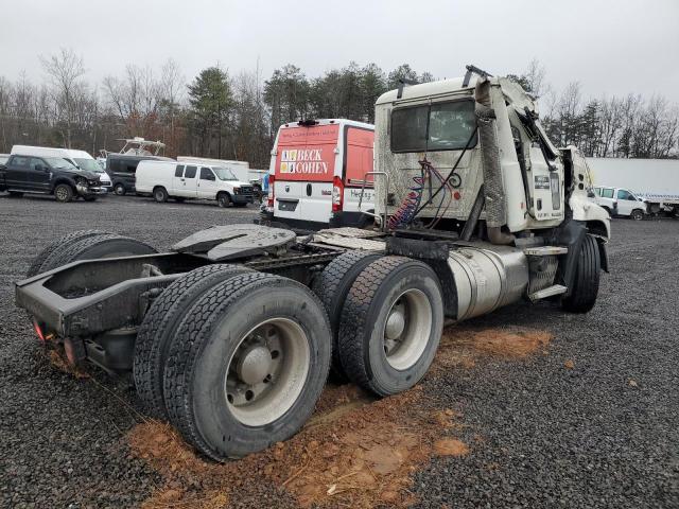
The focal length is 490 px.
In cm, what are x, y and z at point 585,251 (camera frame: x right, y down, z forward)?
(303, -3, 610)

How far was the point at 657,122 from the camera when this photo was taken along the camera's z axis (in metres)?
55.4

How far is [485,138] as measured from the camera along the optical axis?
4.94 m

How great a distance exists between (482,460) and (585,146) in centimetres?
6073

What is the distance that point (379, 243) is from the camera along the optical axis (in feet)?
15.6

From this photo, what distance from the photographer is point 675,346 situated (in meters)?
5.01

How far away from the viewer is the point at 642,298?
7285 mm

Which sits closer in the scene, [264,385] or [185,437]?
[185,437]

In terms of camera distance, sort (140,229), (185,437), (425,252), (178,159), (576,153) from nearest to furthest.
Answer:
(185,437), (425,252), (576,153), (140,229), (178,159)

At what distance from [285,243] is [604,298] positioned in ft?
18.0

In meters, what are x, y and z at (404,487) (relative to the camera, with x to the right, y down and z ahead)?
(0.32, 1.15, 2.45)

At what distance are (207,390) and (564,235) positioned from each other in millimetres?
5126

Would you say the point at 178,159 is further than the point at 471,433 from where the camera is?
Yes

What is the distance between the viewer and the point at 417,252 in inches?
172

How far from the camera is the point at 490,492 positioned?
96.4 inches

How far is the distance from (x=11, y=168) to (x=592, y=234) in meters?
22.1

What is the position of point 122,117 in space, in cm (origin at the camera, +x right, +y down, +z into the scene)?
(-2565, -1624, 5850)

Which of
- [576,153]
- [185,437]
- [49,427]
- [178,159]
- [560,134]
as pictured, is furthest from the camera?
[560,134]

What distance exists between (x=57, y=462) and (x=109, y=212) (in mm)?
16383

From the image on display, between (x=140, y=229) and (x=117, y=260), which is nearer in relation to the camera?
(x=117, y=260)

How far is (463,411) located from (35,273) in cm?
339

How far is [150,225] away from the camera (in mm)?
13992

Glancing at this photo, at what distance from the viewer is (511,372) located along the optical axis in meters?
4.11
